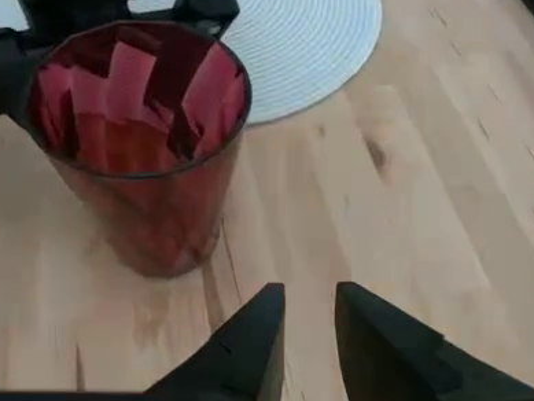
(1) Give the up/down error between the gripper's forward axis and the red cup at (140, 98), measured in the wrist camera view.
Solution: Up 1.4 inches
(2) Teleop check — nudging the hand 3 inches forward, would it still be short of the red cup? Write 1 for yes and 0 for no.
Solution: 1
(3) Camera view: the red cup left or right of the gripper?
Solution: Left
